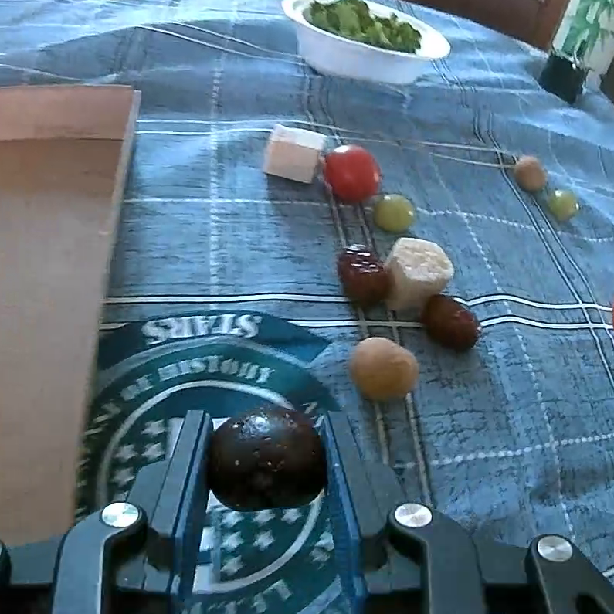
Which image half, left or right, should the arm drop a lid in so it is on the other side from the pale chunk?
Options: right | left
left
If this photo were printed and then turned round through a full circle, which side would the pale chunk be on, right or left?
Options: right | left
right
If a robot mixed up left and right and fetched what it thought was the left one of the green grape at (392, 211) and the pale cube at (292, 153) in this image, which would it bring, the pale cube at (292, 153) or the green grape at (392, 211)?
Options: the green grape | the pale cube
the green grape
